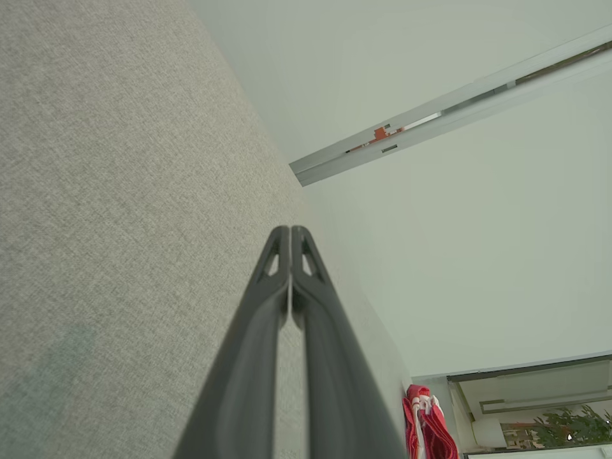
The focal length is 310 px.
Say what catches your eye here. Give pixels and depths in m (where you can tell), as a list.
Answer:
- red strip (428, 424): 0.564 m
- plant (567, 426)

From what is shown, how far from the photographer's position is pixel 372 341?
52.3 cm

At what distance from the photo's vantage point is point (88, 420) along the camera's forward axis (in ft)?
0.430

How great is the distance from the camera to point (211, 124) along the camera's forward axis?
10.99 inches

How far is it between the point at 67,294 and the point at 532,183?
0.883 m

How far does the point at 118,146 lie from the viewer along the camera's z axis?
0.591 ft

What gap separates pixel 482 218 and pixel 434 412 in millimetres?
484

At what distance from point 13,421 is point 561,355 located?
1.435 meters

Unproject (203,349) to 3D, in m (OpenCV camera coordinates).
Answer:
(-0.066, 0.077, 0.196)

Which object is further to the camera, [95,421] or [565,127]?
[565,127]

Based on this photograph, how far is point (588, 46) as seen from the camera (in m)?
0.552

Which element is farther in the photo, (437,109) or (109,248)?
(437,109)

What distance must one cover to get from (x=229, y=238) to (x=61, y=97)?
14.3 centimetres

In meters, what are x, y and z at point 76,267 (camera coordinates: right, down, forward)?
(-0.111, 0.019, 0.141)

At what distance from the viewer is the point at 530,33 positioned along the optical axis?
1.829 ft

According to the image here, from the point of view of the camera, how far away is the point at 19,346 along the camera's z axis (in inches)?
4.52

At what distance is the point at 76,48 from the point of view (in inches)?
6.75

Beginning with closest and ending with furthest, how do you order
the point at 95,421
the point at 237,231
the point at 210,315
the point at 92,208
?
the point at 95,421
the point at 92,208
the point at 210,315
the point at 237,231
